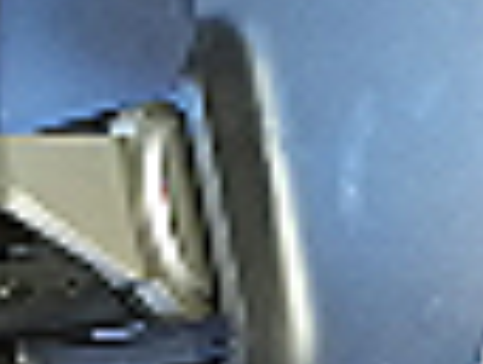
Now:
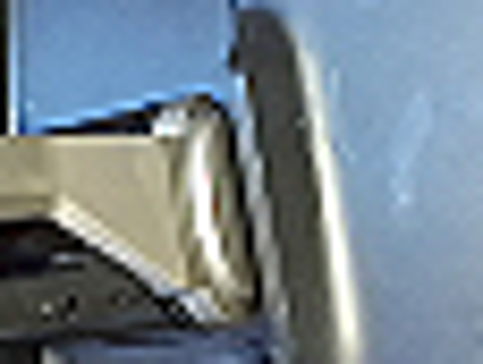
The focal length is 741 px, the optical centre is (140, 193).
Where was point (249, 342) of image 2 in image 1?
[213, 342]
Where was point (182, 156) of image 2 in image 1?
[139, 156]
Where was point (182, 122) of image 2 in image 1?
[139, 122]
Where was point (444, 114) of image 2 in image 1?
[388, 114]
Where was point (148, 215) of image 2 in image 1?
[103, 210]
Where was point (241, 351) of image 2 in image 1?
[205, 350]
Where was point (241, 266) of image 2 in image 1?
[198, 266]
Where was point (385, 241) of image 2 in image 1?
[335, 235]
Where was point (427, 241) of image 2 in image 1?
[375, 234]
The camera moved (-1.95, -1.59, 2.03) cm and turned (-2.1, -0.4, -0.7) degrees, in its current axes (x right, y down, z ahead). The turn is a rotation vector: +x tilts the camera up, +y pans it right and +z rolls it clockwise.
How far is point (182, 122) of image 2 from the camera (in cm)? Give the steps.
In image 1: (139, 122)
Lens distortion: small
Without the rotation = (139, 122) rotated by (2.1, 0.4, 0.7) degrees = (145, 95)
Disparity in x = 145 - 182 = -37 px
Pixels from centre = 145 - 140 = 5 px
Depth = (focal length * move right - pixels from centre * move ahead) / disparity = (741 * (-1.95) - 5 * 2.03) / (-37) = (-1444.95 - 10.15) / (-37) = -1455.1 / (-37) = 39.3 cm
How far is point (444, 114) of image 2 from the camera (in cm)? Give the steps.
In image 1: (388, 114)
Lens distortion: small
Without the rotation = (388, 114) rotated by (2.1, 0.4, 0.7) degrees = (396, 89)
Disparity in x = 396 - 444 = -48 px
Pixels from centre = 396 - 140 = 256 px
Depth = (focal length * move right - pixels from centre * move ahead) / disparity = (741 * (-1.95) - 256 * 2.03) / (-48) = (-1444.95 - 519.68) / (-48) = -1964.63 / (-48) = 40.9 cm
